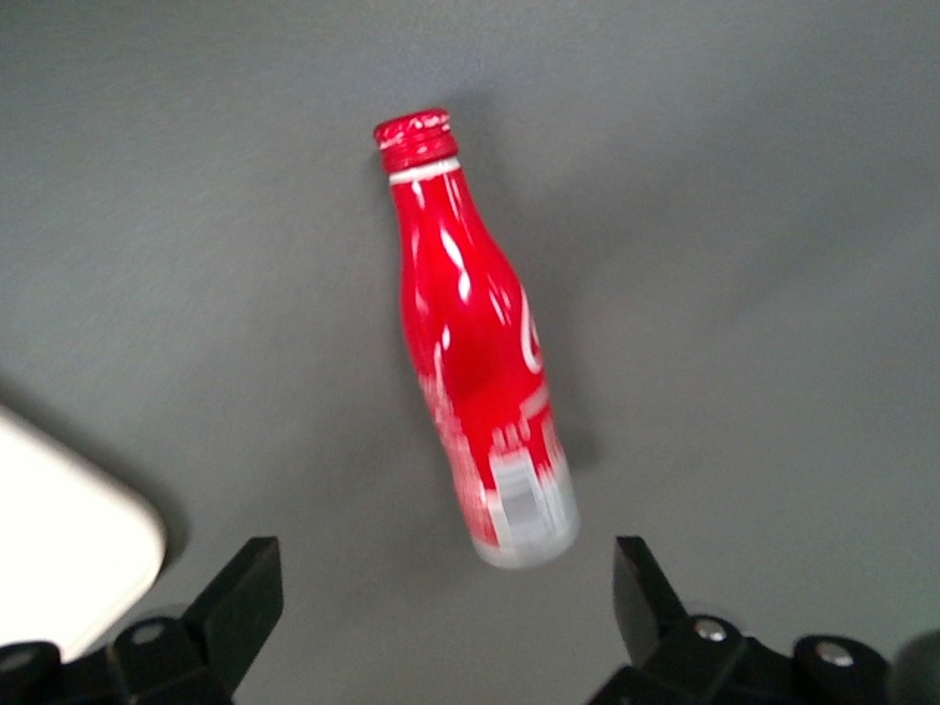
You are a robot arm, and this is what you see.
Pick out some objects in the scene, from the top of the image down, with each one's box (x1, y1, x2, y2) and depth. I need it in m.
- red bottle: [375, 109, 579, 567], 0.207 m
- white plastic object: [0, 407, 164, 661], 0.262 m

